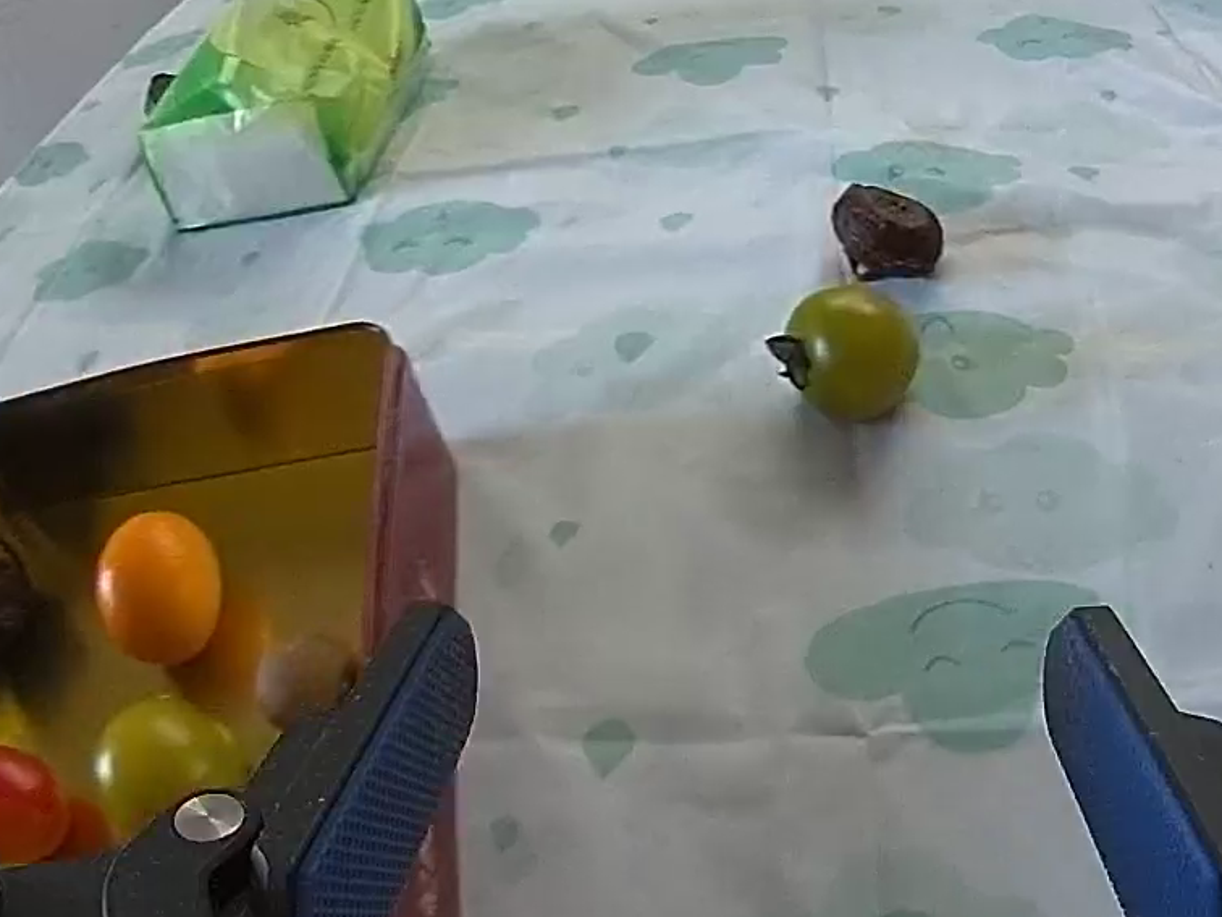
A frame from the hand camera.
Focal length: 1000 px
- After a left-right flip of the image, is the dark brown wrinkled fruit at (881, 227) to the left or right of the orange fruit at (154, 570)? Answer in JSON.
- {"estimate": "left"}
- From the camera's view, which side of the orange fruit at (154, 570) should you push, right or left, to slide it toward the green tomato at (846, 350)? Answer in JSON.
- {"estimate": "left"}
- Moving your eyes downward from the top of the picture, which do you hit first: the green tomato at (846, 350) or the orange fruit at (154, 570)? Answer in JSON.
- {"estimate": "the green tomato"}
